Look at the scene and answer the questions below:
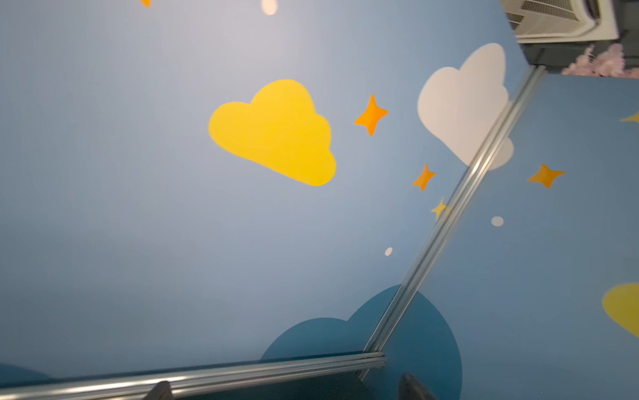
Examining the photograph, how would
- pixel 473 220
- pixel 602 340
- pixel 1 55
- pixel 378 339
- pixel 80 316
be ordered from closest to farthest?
pixel 1 55 < pixel 80 316 < pixel 602 340 < pixel 473 220 < pixel 378 339

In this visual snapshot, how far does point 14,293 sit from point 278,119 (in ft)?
1.377

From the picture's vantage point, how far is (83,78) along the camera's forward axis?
0.292 meters

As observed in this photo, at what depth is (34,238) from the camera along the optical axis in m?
0.307

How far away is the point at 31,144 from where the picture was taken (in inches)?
11.07

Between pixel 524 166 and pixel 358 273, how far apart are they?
46.9 centimetres

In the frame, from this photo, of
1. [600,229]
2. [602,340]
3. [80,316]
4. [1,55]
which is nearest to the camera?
[1,55]

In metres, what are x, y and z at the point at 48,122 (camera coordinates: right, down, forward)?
(-0.297, -0.080, 0.285)

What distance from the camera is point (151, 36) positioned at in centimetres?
31.7

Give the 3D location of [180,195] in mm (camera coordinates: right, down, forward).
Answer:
(-206, -5, 397)

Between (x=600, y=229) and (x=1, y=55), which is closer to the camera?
(x=1, y=55)

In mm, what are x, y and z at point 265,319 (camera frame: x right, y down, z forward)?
(-122, 251, 601)

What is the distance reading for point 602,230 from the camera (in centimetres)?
65.6

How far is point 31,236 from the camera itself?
11.99 inches

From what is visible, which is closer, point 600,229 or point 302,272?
point 302,272

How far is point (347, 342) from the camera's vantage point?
84.4 centimetres

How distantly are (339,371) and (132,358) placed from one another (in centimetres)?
54.9

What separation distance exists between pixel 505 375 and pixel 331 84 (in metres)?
0.726

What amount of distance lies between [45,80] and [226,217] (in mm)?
265

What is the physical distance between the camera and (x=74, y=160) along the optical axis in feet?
1.012

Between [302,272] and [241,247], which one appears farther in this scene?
[302,272]

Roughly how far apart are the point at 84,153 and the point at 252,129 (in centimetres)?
21.7

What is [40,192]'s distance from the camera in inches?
11.71
